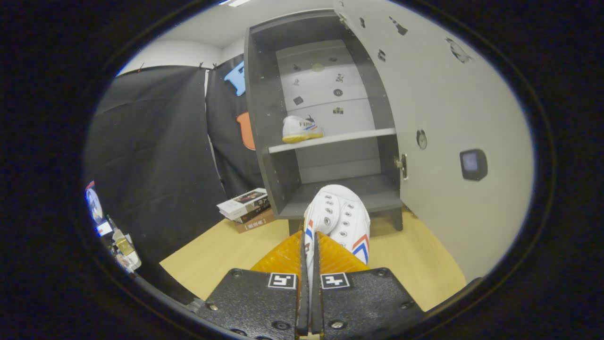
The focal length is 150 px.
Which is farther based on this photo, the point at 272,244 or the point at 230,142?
the point at 230,142

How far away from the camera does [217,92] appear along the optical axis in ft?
2.748

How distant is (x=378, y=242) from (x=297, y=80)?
737 millimetres

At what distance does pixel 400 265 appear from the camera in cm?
24.2

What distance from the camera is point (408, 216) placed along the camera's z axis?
1.317ft

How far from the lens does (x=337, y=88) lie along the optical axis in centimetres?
52.3

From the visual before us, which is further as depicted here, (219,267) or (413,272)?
(219,267)

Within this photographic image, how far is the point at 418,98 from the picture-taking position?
0.168 meters

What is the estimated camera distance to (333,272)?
81 millimetres

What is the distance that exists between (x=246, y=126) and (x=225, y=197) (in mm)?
601

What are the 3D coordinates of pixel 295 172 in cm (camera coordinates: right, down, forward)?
(-4.5, -1.7, 58.0)

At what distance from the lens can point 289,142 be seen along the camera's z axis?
369 mm

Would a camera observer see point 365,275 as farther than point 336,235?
No

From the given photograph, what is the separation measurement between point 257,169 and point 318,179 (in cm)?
45.8

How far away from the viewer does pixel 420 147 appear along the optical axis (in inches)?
8.28

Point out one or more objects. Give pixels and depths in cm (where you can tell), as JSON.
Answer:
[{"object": "wooden floor", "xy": [217, 255], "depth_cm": 40.1}, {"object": "grey shoe cabinet", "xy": [264, 118], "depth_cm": 39.4}, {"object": "white sneaker", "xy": [340, 218]}]

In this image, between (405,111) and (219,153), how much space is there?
1.070 metres

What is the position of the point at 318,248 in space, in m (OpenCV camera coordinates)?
(0.009, 0.068, 0.115)
